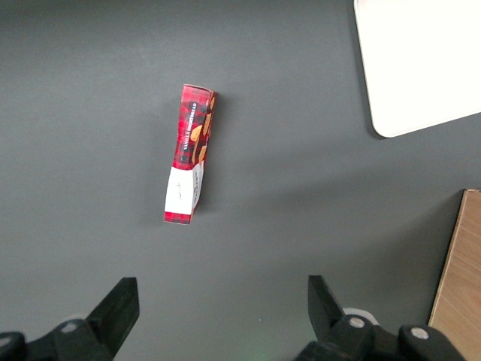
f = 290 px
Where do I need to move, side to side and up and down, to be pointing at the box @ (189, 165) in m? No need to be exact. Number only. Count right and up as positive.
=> [-0.07, +0.03]
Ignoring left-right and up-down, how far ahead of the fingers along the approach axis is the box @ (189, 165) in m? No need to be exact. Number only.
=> 0.33
